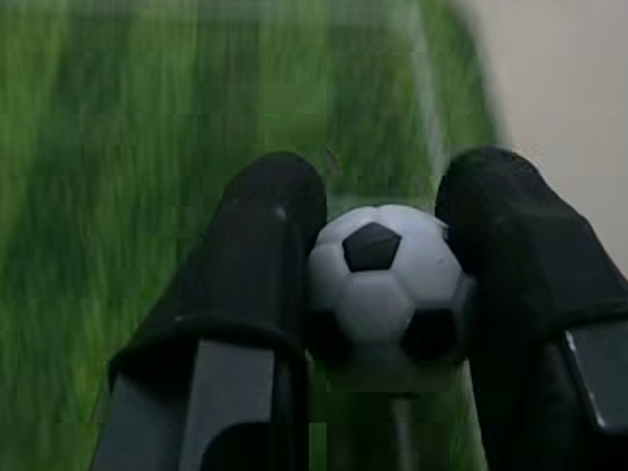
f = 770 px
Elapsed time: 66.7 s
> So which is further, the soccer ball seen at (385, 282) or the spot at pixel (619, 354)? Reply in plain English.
That's the soccer ball seen at (385, 282).
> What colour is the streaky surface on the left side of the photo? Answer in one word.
Green
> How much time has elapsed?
The elapsed time is 66.7 seconds.
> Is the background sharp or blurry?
The background is blurry.
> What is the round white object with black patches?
It is a small soccer ball.
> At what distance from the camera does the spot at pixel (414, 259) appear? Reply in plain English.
I'd estimate 84 mm.
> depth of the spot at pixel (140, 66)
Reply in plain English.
Looks like 156 mm.
